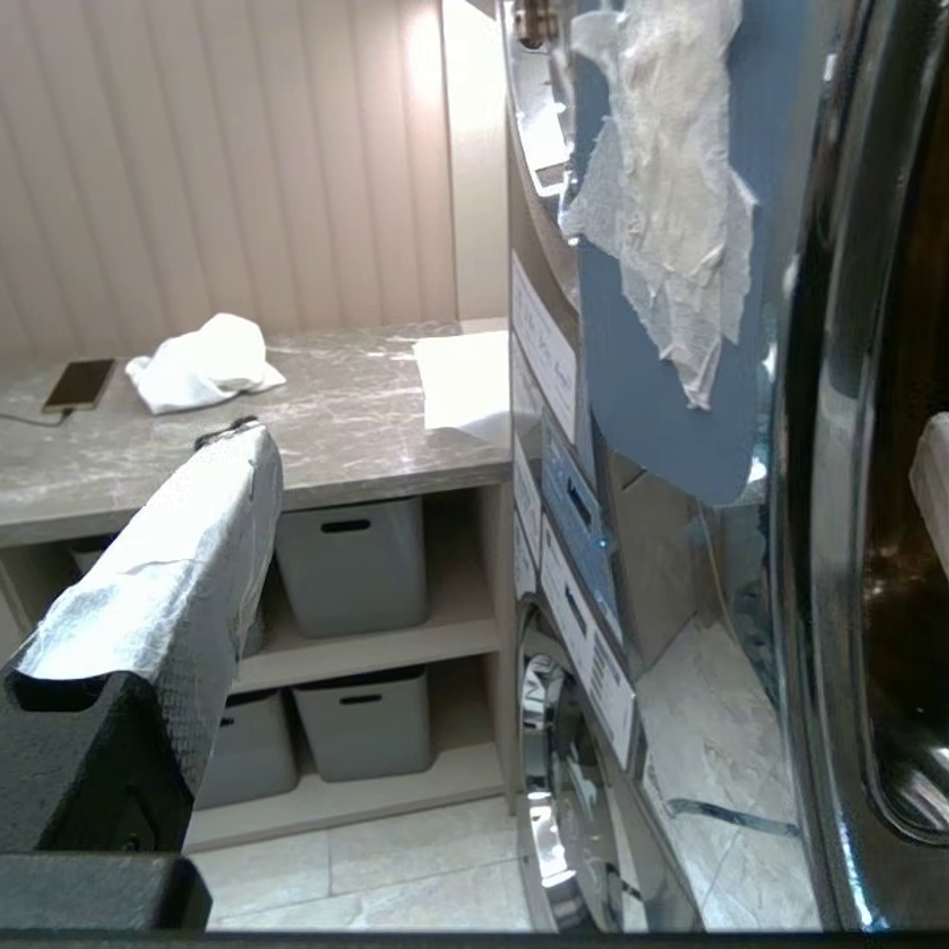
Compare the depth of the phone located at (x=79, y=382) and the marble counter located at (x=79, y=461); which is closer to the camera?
the marble counter
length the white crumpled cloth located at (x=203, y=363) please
0.21 m
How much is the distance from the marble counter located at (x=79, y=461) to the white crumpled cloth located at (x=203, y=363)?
0.24 m
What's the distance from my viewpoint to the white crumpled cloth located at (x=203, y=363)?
1.37 m
